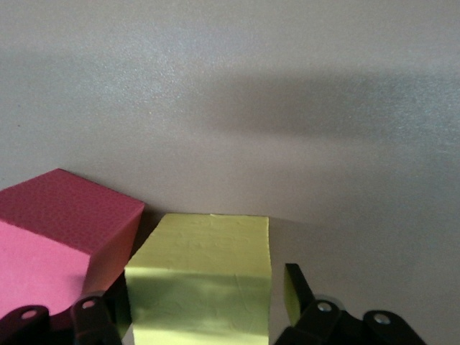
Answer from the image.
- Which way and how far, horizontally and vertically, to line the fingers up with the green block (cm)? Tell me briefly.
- 0.4 centimetres to the left and 2.3 centimetres up.
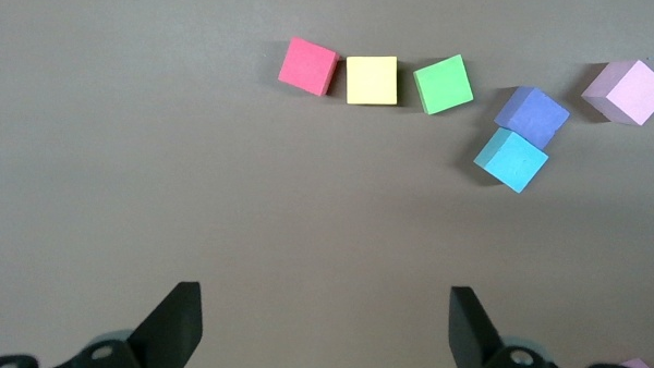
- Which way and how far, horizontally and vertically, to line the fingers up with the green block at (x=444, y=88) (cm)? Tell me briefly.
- 12.6 centimetres to the right and 10.5 centimetres up.
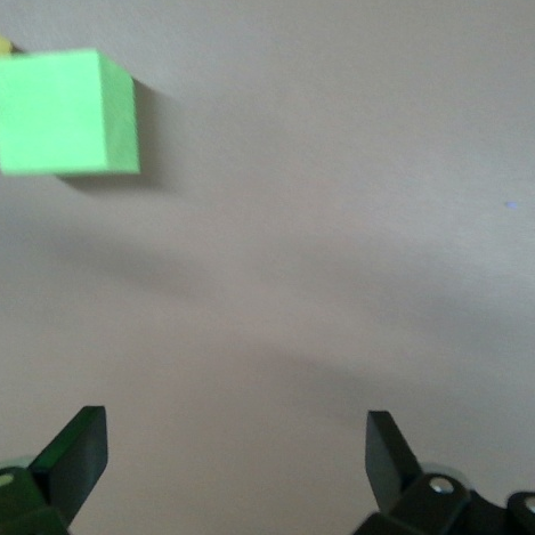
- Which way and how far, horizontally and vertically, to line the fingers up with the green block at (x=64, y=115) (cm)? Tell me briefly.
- 9.6 centimetres to the left and 13.5 centimetres up.
